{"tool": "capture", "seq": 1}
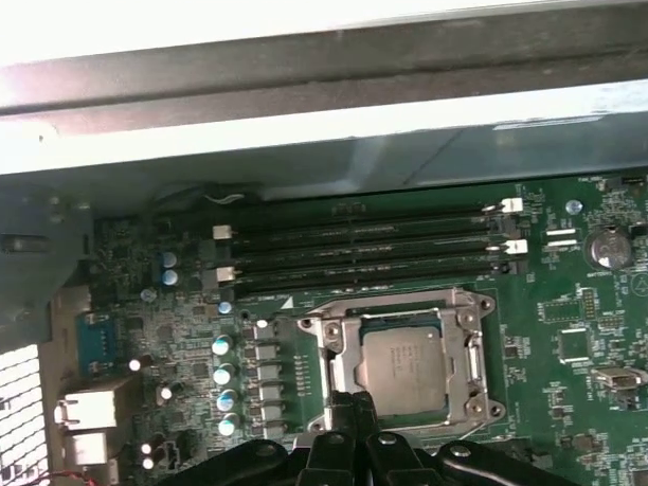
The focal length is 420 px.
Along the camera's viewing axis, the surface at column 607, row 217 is 0.219 metres out.
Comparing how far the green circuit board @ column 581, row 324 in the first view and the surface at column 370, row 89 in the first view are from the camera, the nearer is the surface at column 370, row 89 in the first view.
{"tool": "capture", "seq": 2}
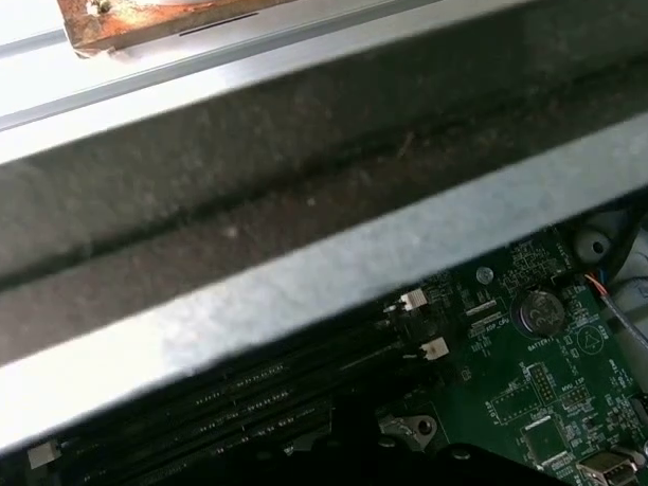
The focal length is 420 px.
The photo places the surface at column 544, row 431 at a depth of 0.173 metres.
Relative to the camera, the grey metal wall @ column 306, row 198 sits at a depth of 0.031 metres.
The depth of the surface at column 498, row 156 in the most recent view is 0.033 metres.
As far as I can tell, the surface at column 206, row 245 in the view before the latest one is 0.218 metres from the camera.
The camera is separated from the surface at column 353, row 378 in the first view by 0.210 metres.
